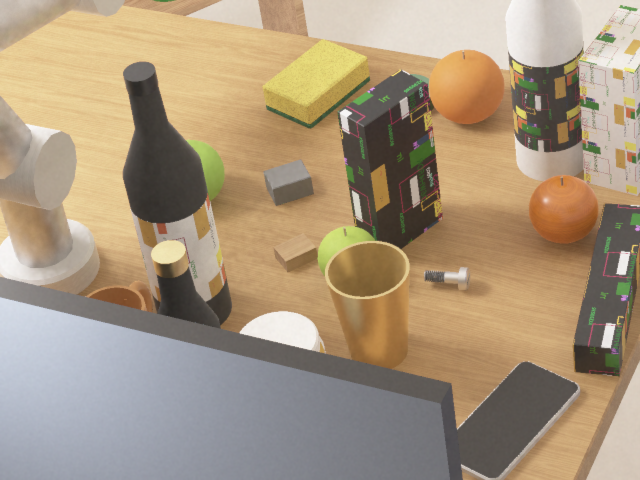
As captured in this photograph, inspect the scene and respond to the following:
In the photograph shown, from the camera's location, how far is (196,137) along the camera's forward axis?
2182mm

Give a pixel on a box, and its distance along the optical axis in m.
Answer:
(612, 104), 1.951 m

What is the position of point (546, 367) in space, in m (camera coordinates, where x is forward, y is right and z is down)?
(1.850, 0.214, 0.121)

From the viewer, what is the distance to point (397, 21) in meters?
3.66

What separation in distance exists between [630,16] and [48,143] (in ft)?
1.96

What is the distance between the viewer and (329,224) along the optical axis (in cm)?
204.3

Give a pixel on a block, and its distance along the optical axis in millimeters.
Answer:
(295, 252), 1994 millimeters

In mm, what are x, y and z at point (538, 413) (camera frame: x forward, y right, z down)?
(1797, 201, 159)

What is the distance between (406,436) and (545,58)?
67.8 centimetres

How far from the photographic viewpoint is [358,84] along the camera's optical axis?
2.20 m

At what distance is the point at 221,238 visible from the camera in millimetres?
2048

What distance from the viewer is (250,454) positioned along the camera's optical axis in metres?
1.46

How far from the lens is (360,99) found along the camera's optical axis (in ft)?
6.25

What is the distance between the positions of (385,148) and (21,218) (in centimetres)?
37.1

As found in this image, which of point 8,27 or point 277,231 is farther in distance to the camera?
point 277,231

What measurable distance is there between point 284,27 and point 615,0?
2.115ft

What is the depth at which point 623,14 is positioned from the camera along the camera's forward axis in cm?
198.3

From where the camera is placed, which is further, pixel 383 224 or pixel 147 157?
pixel 383 224

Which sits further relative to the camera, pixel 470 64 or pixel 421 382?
pixel 470 64
